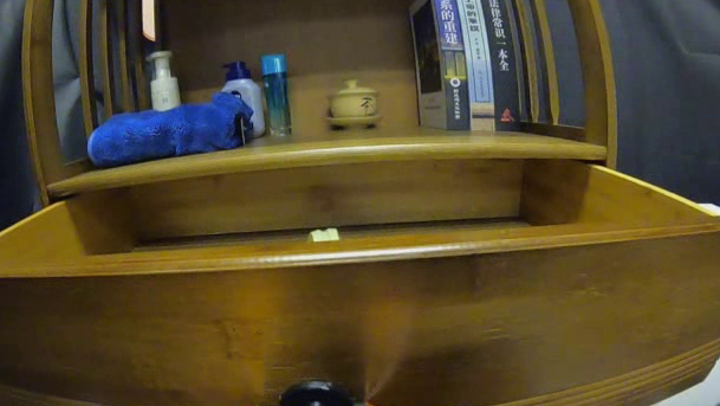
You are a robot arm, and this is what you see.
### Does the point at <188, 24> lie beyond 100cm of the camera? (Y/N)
N

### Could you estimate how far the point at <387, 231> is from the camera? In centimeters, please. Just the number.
44.9

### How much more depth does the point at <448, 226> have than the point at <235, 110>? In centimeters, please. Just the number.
6.7

